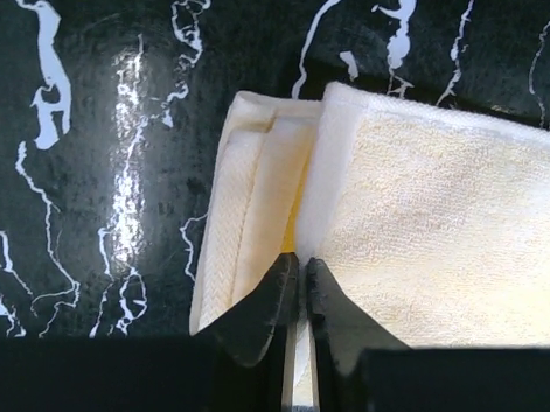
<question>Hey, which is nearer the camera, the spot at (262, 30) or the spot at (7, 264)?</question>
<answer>The spot at (262, 30) is in front.</answer>
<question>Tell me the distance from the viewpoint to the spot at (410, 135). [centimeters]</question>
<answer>It's roughly 17.0 centimeters from the lens.</answer>
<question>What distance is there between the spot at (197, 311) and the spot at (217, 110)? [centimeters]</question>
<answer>8.2 centimeters or so.</answer>
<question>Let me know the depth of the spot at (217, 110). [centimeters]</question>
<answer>Around 17.8 centimeters.</answer>
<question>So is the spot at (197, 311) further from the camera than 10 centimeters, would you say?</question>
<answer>Yes.</answer>
